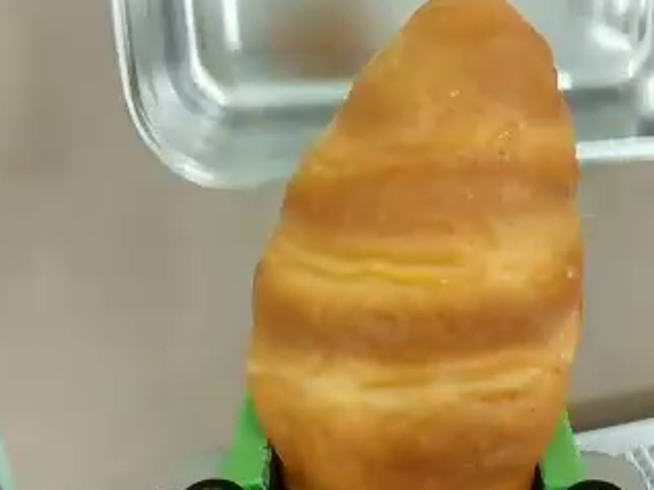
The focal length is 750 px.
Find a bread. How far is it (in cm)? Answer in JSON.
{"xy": [420, 283], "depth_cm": 10.4}
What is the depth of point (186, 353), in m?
0.273
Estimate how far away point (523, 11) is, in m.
0.248
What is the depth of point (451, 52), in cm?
10.7
